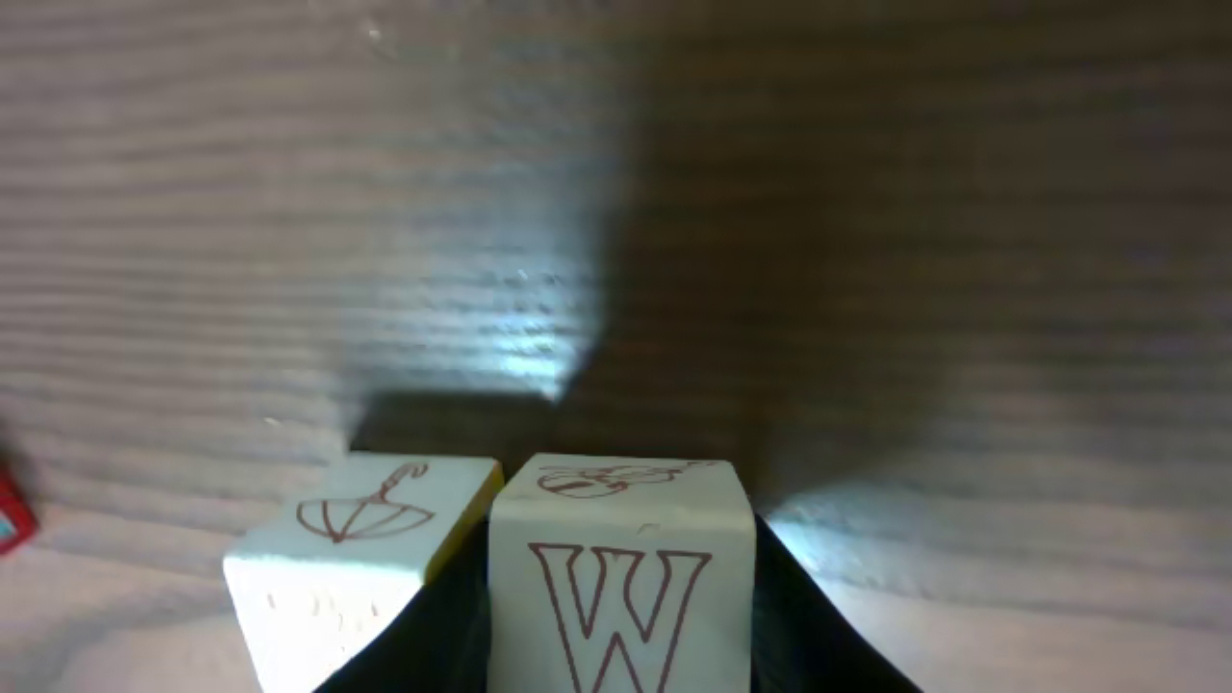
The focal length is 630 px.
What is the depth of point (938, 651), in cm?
10.3
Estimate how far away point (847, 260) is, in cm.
8.5
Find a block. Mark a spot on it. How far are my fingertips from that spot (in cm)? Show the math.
Where the fingertips would meet: pixel (608, 573), depth ≈ 9.5 cm
Block: pixel (622, 539), depth ≈ 7.7 cm
Ahead = object depth − fingertip depth = 7.7 − 9.5 = -1.8 cm
Right of the fingertips ≈ 0.2 cm
Down from the fingertips ≈ -1.1 cm
Straight-line distance = √(ahead² + right² + down²) = √((-1.8)² + 0.2² + (-1.1)²) = 2.1 cm
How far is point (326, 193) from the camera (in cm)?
9.6
